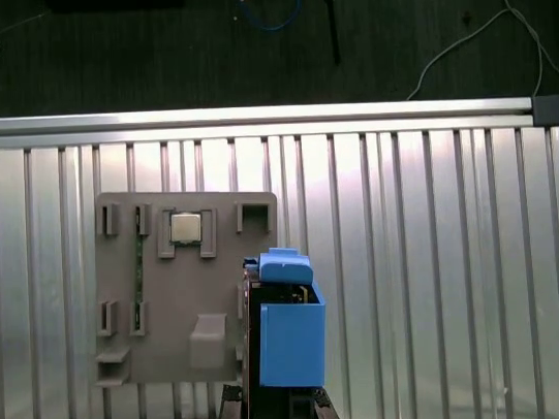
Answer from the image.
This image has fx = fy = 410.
<question>Which one is closer up, the disk or the grey plastic fixture plate? Answer in JSON.</question>
<answer>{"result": "disk"}</answer>
<question>Would the small square silver processor chip go between two walls 2 inches apart? Answer in JSON.</question>
<answer>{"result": true}</answer>
<question>Give me the direct distance from the disk @ (290, 331) to the small square silver processor chip @ (187, 228). Measure in inches. Answer in JSON.</question>
<answer>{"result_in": 13}</answer>
